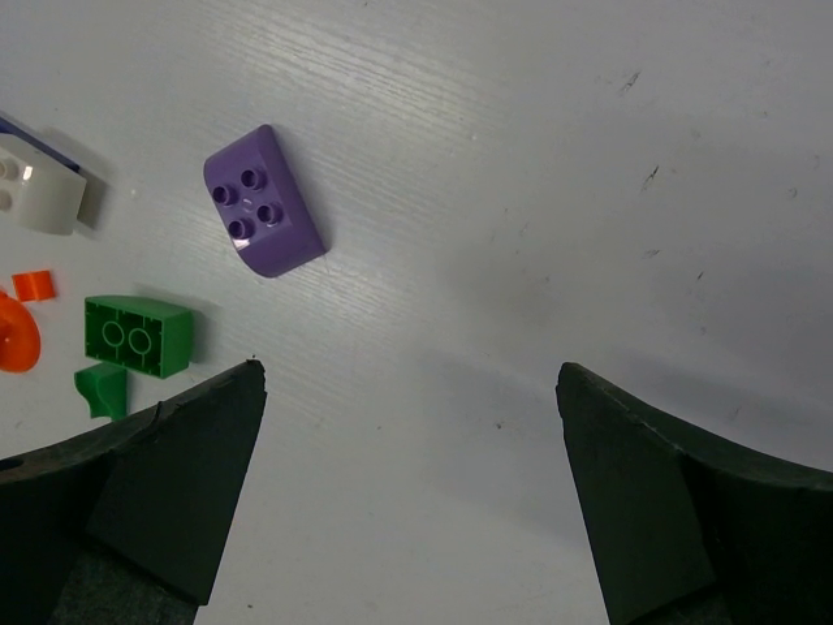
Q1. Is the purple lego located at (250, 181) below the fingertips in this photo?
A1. No.

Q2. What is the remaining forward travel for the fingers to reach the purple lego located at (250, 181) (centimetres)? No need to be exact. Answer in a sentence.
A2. The axial distance from the jaws to the purple lego located at (250, 181) is 10 cm.

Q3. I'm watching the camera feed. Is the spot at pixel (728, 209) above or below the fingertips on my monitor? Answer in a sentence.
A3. The spot at pixel (728, 209) appears above the fingertips in the photo.

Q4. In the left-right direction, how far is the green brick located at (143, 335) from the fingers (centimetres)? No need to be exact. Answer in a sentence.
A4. Taken left-right from the claw, the green brick located at (143, 335) is located 14 cm left.

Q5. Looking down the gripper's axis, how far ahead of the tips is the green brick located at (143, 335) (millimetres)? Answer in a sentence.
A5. The forward offset of the green brick located at (143, 335) from the gripper's fingertips along the approach axis is 71 mm.

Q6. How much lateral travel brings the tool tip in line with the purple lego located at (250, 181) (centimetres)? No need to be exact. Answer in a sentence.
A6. The lateral move that lines the hand up with the purple lego located at (250, 181) is 7 cm left.

